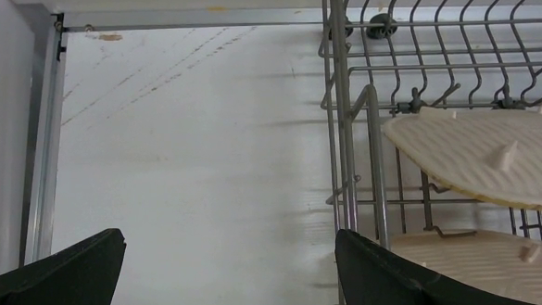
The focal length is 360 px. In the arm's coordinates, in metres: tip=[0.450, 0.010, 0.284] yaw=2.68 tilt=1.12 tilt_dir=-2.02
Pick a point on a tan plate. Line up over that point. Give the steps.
Tan plate: at (483, 155)
Where the gripper would land: (248, 265)
Offset right in the picture ≈ 0.174 m
Offset up in the picture ≈ 0.070 m
Picture right, in the arm's axes = (cos(yaw), sin(yaw)) = (cos(2.68), sin(2.68)) = (-0.895, 0.445)
Picture up, in the arm's axes = (-sin(yaw), cos(yaw)) = (-0.445, -0.895)
Move = offset right × picture right + offset up × picture up = 0.174 × (-0.895, 0.445) + 0.070 × (-0.445, -0.895) = (-0.187, 0.015) m
New position = tip + move = (0.450, 0.010) + (-0.187, 0.015) = (0.263, 0.025) m
Distance to move = √((-0.187)² + 0.015²) = 0.188 m
Lined up to begin with (within 0.02 m)? 0.188 ≥ 0.02, so no
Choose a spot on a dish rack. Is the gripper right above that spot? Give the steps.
Dish rack: at (437, 39)
Where the gripper would land: (248, 265)
Offset right in the picture ≈ 0.229 m
Offset up in the picture ≈ 0.261 m
Picture right, in the arm's axes = (cos(yaw), sin(yaw)) = (cos(2.68), sin(2.68)) = (-0.895, 0.445)
Picture up, in the arm's axes = (-sin(yaw), cos(yaw)) = (-0.445, -0.895)
Move = offset right × picture right + offset up × picture up = 0.229 × (-0.895, 0.445) + 0.261 × (-0.445, -0.895) = (-0.321, -0.132) m
New position = tip + move = (0.450, 0.010) + (-0.321, -0.132) = (0.129, -0.122) m
Distance to move = √((-0.321)² + (-0.132)²) = 0.347 m
Lined up (within 0.02 m)? 0.347 ≥ 0.02, so no
